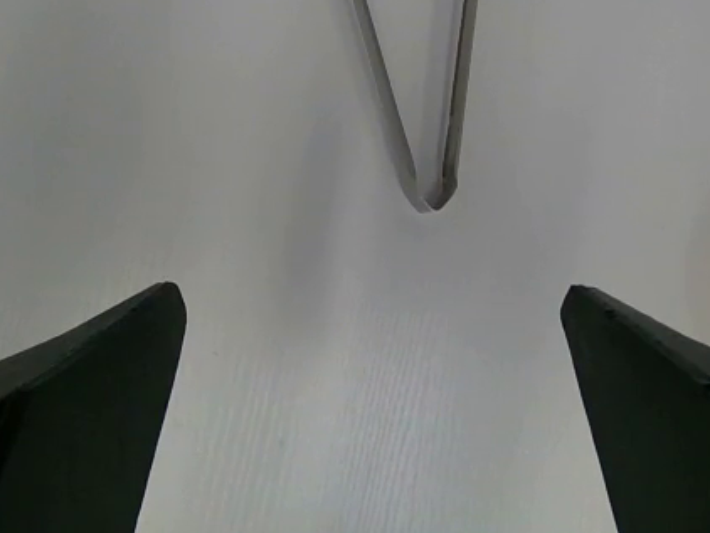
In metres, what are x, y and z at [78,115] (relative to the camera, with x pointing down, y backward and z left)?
(-0.076, -0.330, 0.139)

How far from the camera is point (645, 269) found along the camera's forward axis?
1.213 feet

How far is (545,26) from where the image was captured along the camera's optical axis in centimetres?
36.4

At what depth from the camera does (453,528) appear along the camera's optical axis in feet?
1.155

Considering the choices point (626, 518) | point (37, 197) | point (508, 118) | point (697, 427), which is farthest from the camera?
point (508, 118)

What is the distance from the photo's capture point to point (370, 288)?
34.8 cm

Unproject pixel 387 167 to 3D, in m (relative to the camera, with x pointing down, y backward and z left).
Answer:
(-0.054, -0.350, -0.018)

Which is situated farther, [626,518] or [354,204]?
[354,204]

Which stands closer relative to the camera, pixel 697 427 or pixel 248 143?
pixel 697 427

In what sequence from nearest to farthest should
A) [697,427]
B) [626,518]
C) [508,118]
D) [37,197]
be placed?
[697,427], [626,518], [37,197], [508,118]

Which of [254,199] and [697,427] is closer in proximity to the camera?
[697,427]

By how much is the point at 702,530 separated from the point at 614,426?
3.3 cm

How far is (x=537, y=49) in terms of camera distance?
36.3 centimetres

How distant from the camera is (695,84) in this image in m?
0.377

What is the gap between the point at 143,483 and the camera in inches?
5.17

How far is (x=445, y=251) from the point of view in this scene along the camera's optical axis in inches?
13.92

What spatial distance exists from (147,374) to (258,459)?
223mm

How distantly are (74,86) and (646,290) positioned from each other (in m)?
0.328

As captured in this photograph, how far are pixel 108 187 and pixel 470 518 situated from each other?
0.254 meters

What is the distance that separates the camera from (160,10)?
33.6cm

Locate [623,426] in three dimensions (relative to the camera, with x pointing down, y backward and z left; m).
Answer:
(0.029, -0.118, -0.048)

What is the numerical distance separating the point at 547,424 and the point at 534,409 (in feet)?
0.038

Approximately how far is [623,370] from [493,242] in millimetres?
244
